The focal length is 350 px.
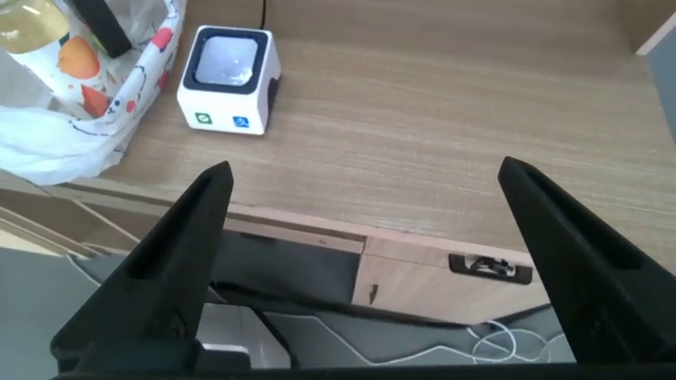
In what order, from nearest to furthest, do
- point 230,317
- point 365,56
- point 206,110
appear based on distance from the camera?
point 206,110
point 365,56
point 230,317

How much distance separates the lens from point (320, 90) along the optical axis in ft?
1.513

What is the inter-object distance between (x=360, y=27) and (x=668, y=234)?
0.473 metres

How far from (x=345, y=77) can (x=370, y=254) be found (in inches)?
10.32

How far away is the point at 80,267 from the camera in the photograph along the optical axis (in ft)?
3.500

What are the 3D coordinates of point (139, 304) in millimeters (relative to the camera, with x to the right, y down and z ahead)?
(-41, 24, 71)

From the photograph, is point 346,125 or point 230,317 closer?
point 346,125

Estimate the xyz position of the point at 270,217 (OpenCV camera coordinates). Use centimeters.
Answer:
(-7.6, 3.2, 39.8)

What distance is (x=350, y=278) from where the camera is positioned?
3.388 ft

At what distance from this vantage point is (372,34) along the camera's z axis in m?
0.515

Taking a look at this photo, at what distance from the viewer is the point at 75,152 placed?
36.7 cm

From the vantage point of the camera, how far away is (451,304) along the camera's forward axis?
0.747 meters

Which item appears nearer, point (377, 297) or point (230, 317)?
point (377, 297)

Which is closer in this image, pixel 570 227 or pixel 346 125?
pixel 570 227

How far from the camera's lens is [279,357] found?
0.912m

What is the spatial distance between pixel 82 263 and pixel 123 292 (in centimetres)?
126.7

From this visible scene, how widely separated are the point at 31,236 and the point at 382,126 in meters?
1.005

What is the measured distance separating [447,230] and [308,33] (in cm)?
35.0

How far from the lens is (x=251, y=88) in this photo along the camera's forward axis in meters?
0.383

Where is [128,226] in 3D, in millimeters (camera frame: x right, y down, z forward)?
(-454, 79, 746)

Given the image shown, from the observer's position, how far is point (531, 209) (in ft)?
0.348

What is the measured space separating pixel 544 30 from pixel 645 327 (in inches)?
24.18

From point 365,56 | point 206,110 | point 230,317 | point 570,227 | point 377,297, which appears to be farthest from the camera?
point 230,317
